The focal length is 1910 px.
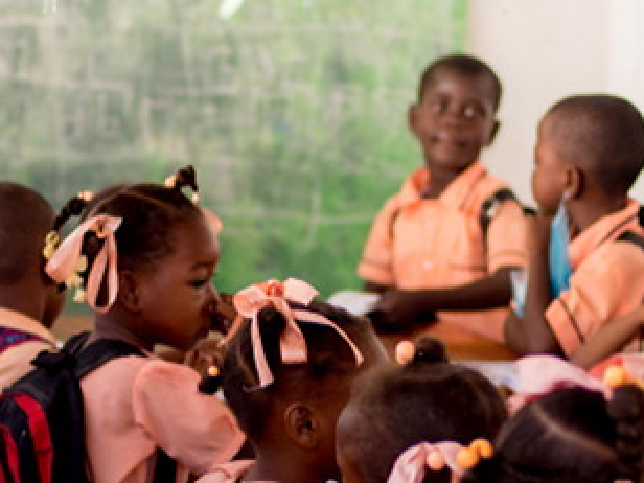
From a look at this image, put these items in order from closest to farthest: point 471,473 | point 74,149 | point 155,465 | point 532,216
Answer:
point 471,473 → point 155,465 → point 532,216 → point 74,149

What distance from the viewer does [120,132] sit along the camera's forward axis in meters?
5.72

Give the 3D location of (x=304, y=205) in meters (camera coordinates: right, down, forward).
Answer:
(-0.06, -0.11, 5.95)

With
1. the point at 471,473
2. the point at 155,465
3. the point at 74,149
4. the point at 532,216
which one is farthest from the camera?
the point at 74,149

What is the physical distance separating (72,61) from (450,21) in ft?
4.00

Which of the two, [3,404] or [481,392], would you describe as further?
[3,404]

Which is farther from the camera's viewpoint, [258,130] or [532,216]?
[258,130]

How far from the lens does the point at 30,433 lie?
2900 mm

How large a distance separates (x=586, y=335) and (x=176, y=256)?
1.45 m

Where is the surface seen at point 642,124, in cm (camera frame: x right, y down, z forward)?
(73, -27, 441)

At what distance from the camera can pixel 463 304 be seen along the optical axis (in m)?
4.67

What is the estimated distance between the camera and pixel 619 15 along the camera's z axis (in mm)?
5429

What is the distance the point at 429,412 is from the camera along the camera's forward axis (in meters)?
2.21

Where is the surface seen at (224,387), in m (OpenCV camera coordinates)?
(-0.13, 0.20, 2.60)

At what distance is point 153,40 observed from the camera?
573 centimetres

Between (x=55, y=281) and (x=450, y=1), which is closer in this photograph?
(x=55, y=281)

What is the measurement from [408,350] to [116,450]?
30.7 inches

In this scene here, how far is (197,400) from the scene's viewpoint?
2.88 m

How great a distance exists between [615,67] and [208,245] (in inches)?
104

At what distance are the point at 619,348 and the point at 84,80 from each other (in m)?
2.24

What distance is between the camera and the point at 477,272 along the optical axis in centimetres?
493

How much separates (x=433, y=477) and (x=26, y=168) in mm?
3663

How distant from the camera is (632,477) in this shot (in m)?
1.90
